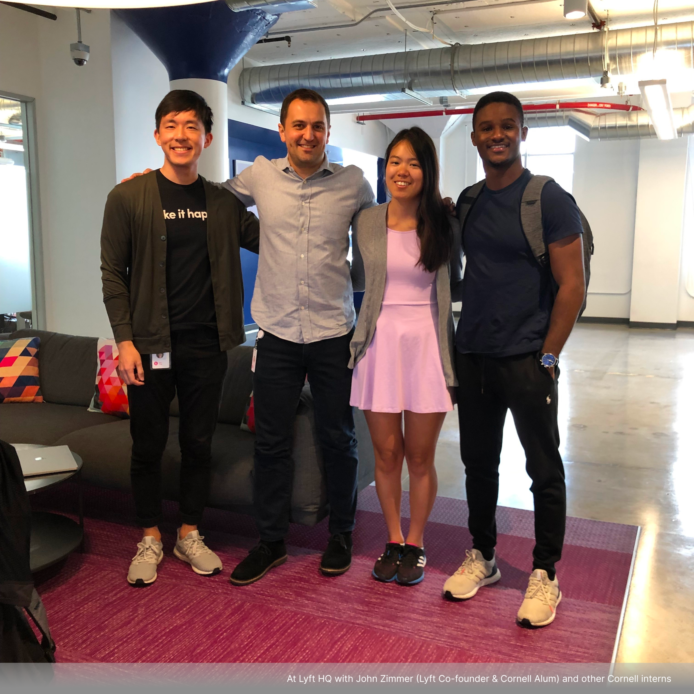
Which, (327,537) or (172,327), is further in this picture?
(327,537)

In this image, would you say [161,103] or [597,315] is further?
[597,315]

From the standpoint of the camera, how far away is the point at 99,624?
2260mm

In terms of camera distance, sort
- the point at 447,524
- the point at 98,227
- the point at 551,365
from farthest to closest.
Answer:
the point at 98,227 > the point at 447,524 > the point at 551,365

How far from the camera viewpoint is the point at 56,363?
3.88 metres

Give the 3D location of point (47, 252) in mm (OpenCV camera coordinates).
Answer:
(-2749, -866, 6227)

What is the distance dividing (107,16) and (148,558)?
4781mm

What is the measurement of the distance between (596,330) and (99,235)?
786 centimetres

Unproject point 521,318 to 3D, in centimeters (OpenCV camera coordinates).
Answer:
(56, -9, 218)

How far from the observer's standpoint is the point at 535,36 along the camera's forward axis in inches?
288

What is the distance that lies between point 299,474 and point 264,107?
6.47m

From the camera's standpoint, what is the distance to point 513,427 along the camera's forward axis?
216 inches

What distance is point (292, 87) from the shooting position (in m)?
7.38

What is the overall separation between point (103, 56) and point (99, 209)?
1.27 m

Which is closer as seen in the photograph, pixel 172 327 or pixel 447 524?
pixel 172 327

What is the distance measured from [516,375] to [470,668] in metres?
0.90

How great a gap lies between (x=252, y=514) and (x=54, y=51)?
4.96 m

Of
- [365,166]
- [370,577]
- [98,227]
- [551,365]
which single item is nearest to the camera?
[551,365]

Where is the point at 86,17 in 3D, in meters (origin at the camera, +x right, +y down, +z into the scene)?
(-2.20, -2.78, 5.71)

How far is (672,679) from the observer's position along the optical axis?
2.04 metres

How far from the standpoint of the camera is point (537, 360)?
7.18 ft

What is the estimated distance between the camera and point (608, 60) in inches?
235

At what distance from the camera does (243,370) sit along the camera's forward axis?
343 cm
